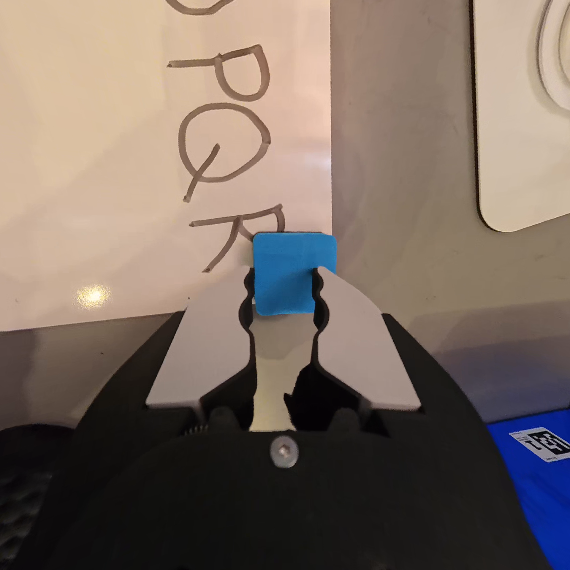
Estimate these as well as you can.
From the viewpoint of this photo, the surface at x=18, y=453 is 0.155 metres away.
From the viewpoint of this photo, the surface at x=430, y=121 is 0.160 metres away.
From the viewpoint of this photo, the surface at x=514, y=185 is 0.178 metres away.
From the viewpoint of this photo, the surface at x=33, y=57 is 0.118 metres away.
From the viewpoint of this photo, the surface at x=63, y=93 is 0.123 metres away.
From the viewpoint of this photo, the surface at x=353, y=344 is 0.080 metres away.
